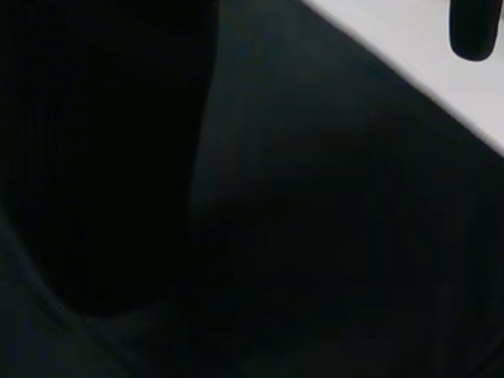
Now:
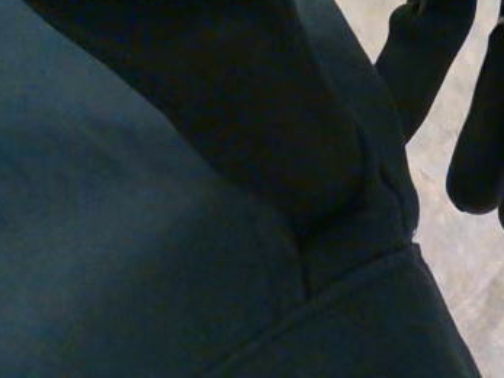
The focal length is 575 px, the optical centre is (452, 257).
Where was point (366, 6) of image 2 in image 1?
out of view
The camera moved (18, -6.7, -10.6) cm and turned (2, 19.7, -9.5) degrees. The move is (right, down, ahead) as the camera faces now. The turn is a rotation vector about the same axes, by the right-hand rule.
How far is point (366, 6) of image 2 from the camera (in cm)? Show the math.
Match in image 1: out of view, so can't triangulate
Estimated depth ≈ 82.1 cm
